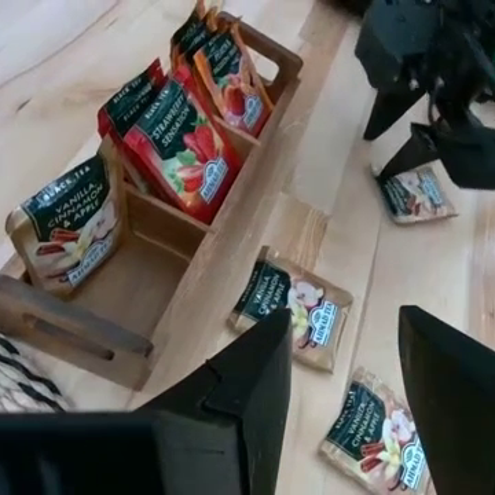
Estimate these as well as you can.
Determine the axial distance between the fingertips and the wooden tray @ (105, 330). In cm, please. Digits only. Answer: 6.5
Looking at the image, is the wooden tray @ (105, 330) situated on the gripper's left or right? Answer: left
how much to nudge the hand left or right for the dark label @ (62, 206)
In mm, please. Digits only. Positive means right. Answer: -115
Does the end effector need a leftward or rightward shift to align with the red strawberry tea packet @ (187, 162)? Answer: left
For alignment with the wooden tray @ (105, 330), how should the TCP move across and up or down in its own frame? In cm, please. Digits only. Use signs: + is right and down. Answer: -9.4, 3.8
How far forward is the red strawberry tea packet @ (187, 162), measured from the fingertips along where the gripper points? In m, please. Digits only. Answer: 0.159
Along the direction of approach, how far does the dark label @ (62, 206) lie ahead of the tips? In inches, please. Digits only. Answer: 3.4
